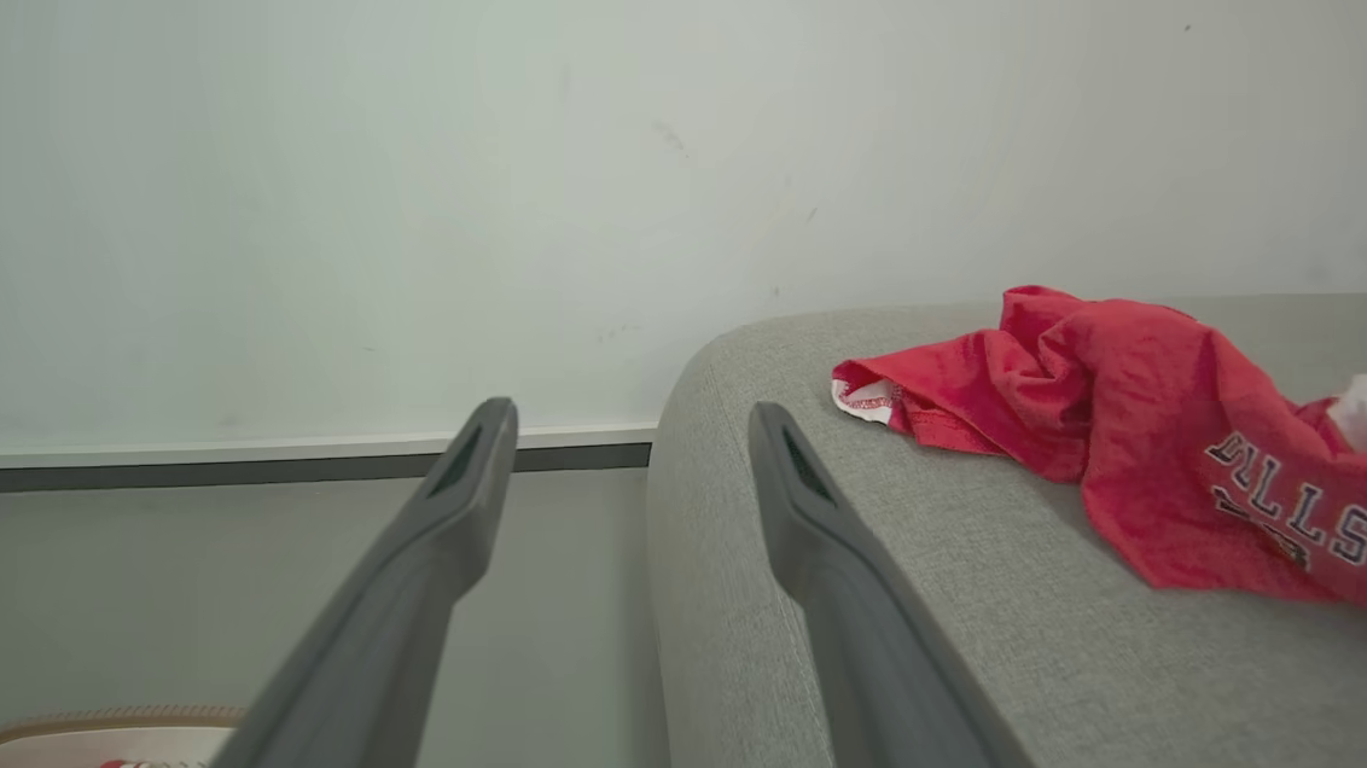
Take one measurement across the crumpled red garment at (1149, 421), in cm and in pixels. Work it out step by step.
Actual span: about 9.1 cm
Opposite edges: (1107, 542), (1188, 315)
Span in pixels = sqrt((1188 - 1107)^2 + (542 - 315)^2) = 241 px
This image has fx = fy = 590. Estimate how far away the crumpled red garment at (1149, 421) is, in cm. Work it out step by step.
Distance = focal length * actual span / span in pixels = 590 * 9.1 / 241 = 22.3 cm
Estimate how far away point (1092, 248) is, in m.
0.69
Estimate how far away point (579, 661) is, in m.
0.58
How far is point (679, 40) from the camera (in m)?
0.55
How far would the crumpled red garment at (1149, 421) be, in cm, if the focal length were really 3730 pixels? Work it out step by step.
Distance = focal length * actual span / span in pixels = 3730 * 9.1 / 241 = 140.8 cm
